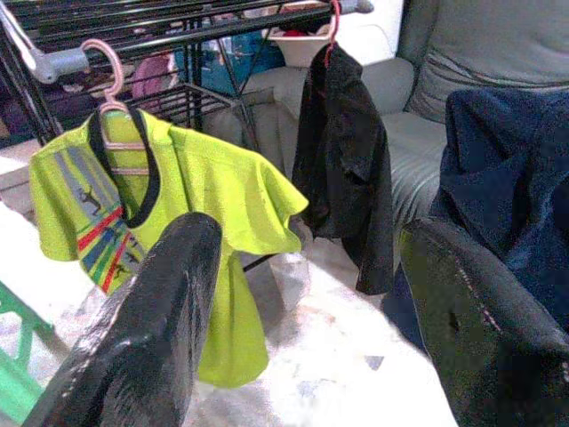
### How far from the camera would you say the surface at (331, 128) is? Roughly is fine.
approx. 26 inches

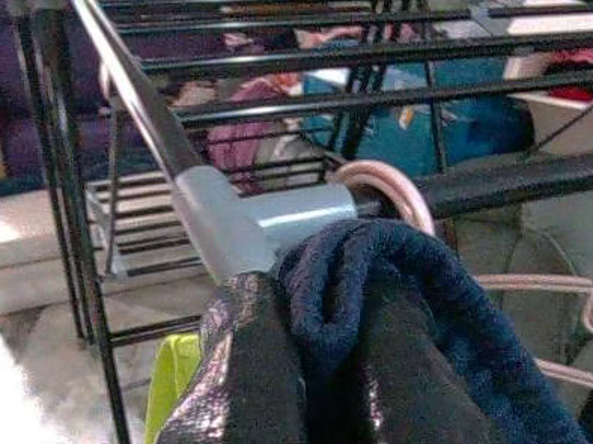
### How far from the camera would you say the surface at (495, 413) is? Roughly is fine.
approx. 4 inches

